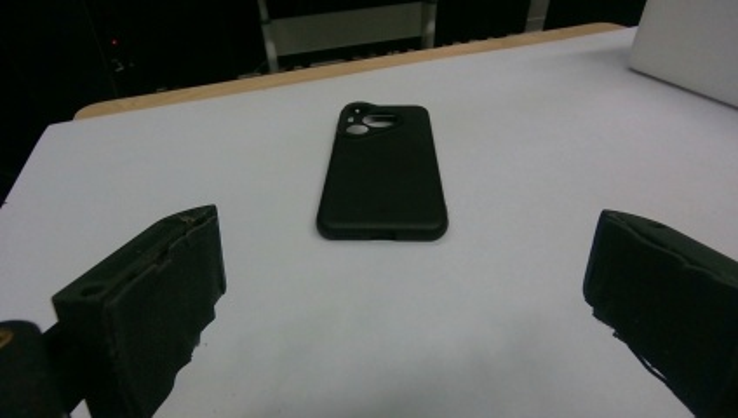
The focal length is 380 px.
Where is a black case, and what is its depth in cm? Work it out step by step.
Location: (380, 175)
Endpoints: (328, 171), (437, 171)
Apparent size = 437 - 328 = 109 px
Real size ≈ 7.4 cm
Distance from the camera = focal length * real size / apparent size = 380 * 7.4 / 109 = 25.8 cm
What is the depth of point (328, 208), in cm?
22.9
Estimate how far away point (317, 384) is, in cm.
15.7
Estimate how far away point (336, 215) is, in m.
0.224
